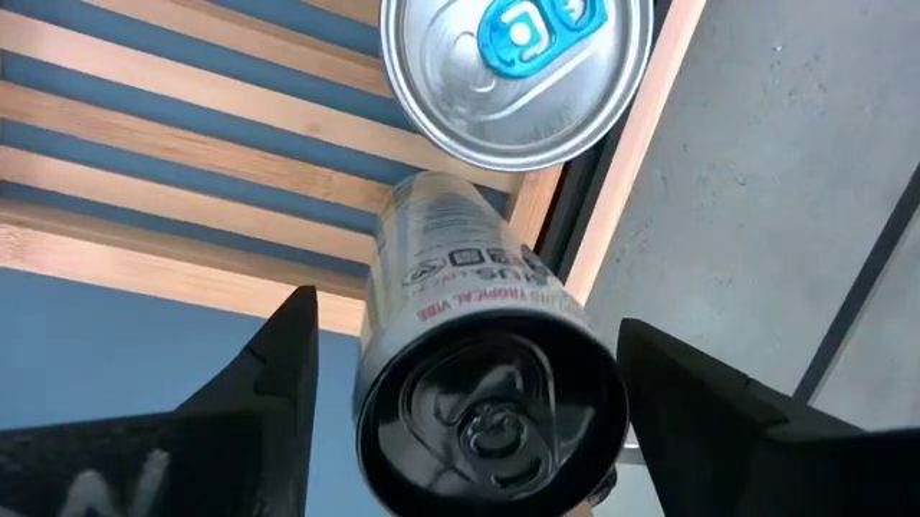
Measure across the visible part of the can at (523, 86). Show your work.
Physical size ≈ 4.7 cm
Edge pixels: (391, 86), (637, 86)
Size in pixels = 637 - 391 = 246 px
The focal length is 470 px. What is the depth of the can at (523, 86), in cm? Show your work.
Distance from the camera = focal length · physical size / size in pixels = 470 · 4.7 / 246 = 9.0 cm
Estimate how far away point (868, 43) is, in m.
1.04
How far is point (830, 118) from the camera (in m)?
1.08
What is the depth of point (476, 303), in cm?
8.0
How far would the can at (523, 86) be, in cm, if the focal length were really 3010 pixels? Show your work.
Distance from the camera = focal length · physical size / size in pixels = 3010 · 4.7 / 246 = 57.5 cm
